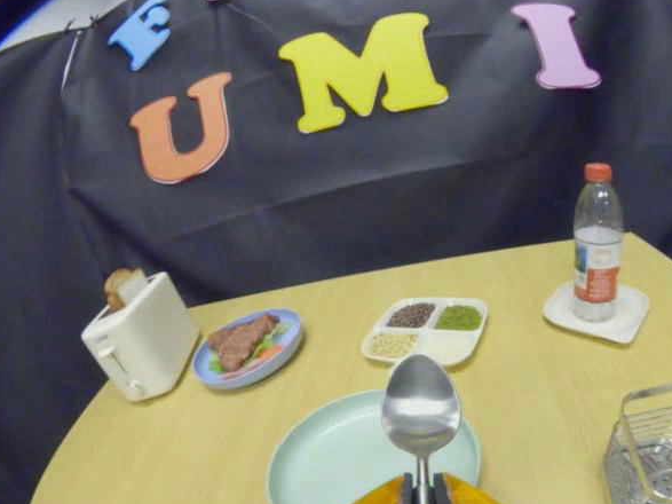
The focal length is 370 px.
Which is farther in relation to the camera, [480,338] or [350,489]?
[480,338]

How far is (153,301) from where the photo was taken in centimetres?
57.1

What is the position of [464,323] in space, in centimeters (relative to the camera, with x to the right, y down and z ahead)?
(17.4, 11.1, 47.4)

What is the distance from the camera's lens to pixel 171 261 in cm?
99.6

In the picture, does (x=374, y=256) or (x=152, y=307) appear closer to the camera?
(x=152, y=307)

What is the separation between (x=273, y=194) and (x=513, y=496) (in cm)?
85.2

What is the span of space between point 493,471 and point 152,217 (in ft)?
3.40

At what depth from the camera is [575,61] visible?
642 millimetres

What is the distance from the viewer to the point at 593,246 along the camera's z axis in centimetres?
35.7

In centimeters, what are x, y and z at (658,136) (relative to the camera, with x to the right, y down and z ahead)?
(75.0, -39.4, 61.6)

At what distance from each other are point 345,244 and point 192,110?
1.974 feet

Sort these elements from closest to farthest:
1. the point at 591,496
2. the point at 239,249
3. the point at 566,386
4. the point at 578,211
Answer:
the point at 591,496 → the point at 566,386 → the point at 578,211 → the point at 239,249

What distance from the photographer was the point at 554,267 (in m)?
0.57

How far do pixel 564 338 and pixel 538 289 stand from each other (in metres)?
0.15

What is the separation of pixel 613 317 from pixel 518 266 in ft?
0.84

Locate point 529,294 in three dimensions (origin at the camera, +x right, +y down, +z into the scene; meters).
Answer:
(0.297, 0.070, 0.511)

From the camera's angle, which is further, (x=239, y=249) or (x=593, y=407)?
(x=239, y=249)

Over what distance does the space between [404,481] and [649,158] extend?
39.01 inches

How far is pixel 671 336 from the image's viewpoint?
29.9 centimetres

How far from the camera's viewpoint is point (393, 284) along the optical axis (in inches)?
27.58

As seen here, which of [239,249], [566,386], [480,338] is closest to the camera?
[566,386]

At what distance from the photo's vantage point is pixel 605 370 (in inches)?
11.92

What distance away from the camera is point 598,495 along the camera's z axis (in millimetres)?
167
